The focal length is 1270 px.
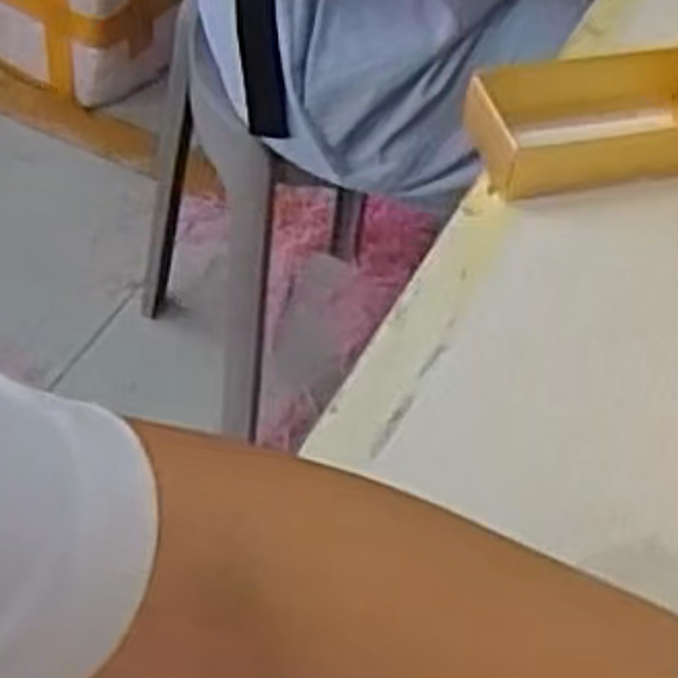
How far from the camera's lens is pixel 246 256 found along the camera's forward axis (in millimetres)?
1245

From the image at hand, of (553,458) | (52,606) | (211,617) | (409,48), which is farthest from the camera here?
(409,48)

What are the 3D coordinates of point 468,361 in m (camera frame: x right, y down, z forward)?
(0.051, 0.009, 0.516)

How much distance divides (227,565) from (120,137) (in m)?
1.513

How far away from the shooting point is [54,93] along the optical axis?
1.712m

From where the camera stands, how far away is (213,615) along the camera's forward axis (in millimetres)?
300

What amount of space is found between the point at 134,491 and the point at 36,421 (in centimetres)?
2.7

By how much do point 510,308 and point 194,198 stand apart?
1.084 m

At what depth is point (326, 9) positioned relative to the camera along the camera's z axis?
91.2 centimetres

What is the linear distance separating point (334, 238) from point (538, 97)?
0.934m

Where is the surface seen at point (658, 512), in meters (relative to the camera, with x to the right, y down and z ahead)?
(0.116, 0.063, 0.485)

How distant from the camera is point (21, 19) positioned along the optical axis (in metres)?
1.639

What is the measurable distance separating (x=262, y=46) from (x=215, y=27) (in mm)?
72

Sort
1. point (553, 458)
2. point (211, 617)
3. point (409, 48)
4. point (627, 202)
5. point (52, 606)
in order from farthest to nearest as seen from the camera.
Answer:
1. point (409, 48)
2. point (627, 202)
3. point (553, 458)
4. point (211, 617)
5. point (52, 606)

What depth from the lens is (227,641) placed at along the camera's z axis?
0.987ft

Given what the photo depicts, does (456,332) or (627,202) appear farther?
(627,202)

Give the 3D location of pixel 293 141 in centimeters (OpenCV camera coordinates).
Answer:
(-3.5, -15.5, 98.5)

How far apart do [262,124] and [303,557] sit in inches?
28.51

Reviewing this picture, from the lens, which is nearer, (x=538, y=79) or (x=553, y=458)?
(x=553, y=458)

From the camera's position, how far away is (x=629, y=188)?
0.593m

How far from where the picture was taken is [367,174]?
989 millimetres

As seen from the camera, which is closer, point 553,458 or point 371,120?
point 553,458

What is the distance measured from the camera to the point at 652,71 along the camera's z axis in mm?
618
